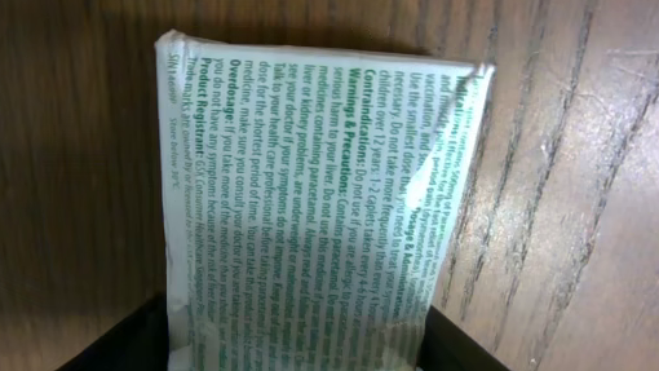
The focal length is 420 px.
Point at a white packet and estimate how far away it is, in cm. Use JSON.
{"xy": [317, 228], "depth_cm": 7.4}
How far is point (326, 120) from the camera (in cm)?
6.9
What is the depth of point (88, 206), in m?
0.10
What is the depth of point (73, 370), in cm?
6.0
